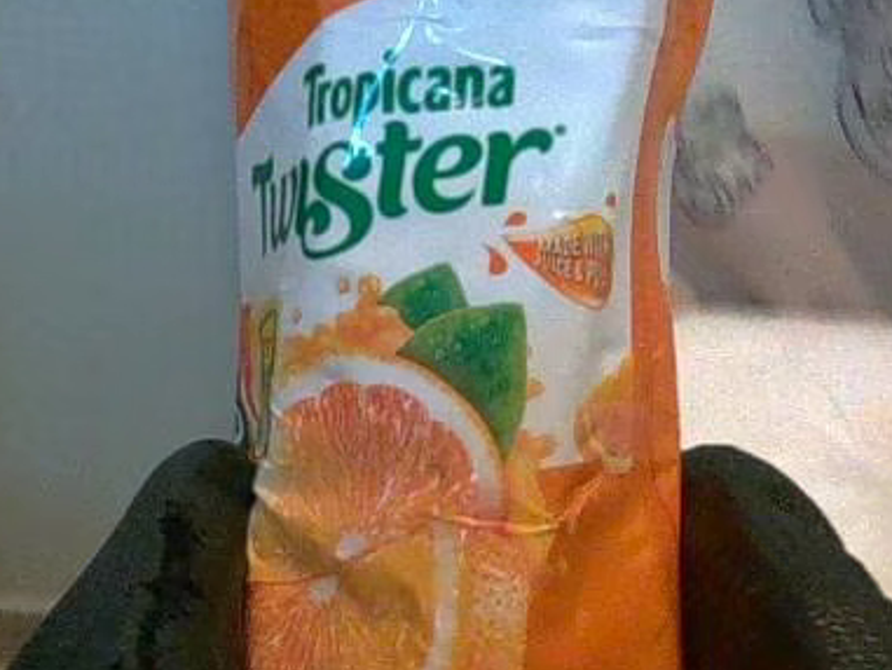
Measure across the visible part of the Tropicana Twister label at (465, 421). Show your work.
True size ≈ 3.9 cm
Opposite edges: (246, 421), (677, 421)
Size in the image = 677 - 246 = 431 px
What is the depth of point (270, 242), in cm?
8.7
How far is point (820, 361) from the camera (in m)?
0.479
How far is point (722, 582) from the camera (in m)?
0.080
